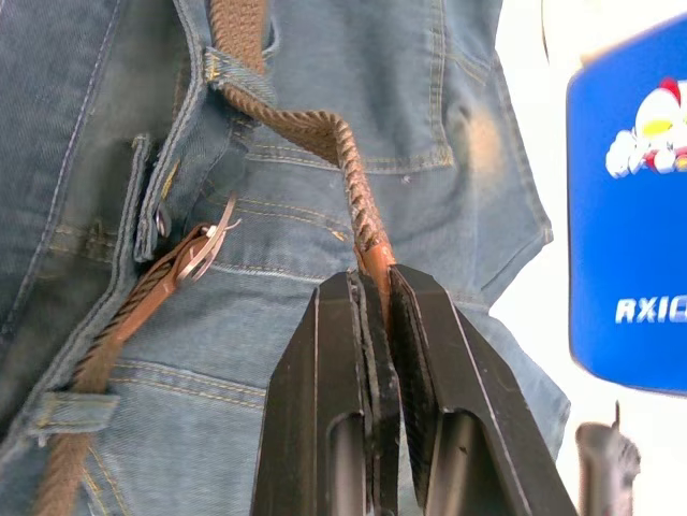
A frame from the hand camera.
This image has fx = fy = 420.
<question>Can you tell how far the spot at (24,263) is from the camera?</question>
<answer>I'd estimate 16.7 cm.</answer>
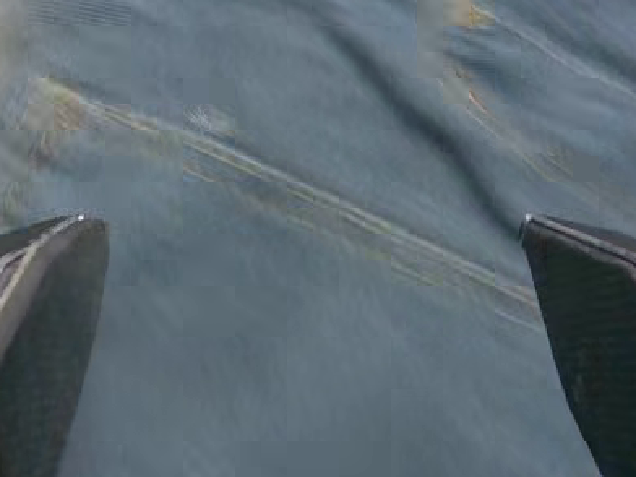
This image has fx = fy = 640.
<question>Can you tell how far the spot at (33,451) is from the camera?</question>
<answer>I'd estimate 7.0 cm.</answer>
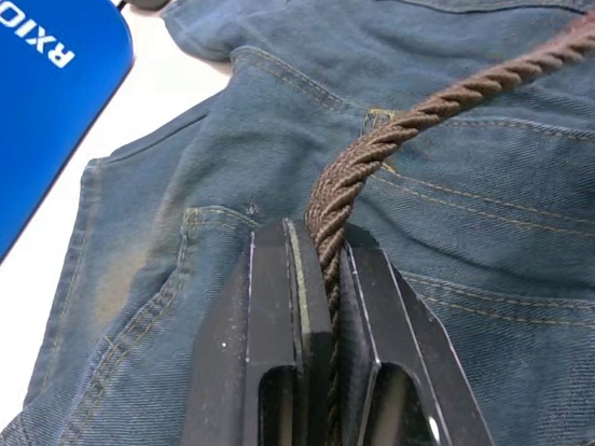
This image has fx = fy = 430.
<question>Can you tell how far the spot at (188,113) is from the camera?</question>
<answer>I'd estimate 22.3 cm.</answer>
